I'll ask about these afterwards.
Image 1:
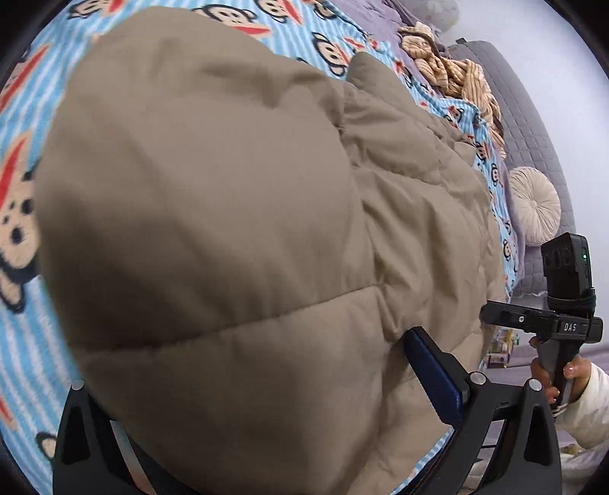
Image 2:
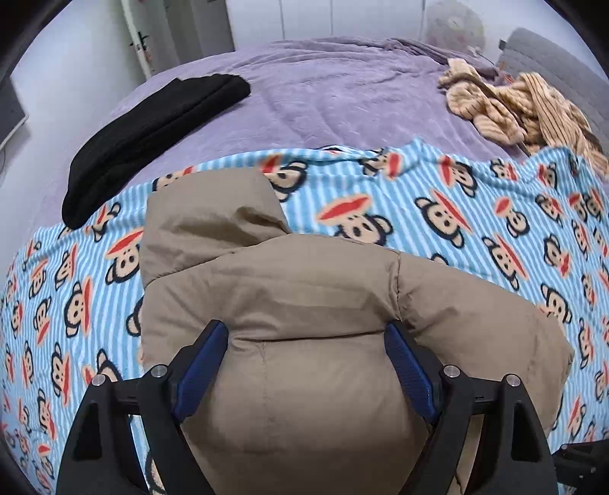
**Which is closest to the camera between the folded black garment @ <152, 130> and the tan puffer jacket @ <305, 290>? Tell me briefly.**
The closer one is the tan puffer jacket.

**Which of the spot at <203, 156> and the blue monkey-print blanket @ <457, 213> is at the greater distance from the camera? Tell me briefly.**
The farther one is the spot at <203, 156>.

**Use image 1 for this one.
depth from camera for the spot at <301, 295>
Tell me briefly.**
Maybe 2.4 inches.

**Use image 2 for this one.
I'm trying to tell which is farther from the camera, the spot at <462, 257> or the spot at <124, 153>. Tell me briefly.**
I'd go with the spot at <124, 153>.

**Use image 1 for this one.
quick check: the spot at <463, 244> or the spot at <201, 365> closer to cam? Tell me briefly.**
The spot at <201, 365> is closer to the camera.

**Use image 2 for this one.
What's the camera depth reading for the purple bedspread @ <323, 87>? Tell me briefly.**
16.9 inches or so.

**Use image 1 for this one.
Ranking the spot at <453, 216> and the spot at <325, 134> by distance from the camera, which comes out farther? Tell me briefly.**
The farther one is the spot at <453, 216>.

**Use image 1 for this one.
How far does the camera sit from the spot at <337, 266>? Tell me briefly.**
2.7 inches from the camera.

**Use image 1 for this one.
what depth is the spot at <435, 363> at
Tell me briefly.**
3.1 inches.

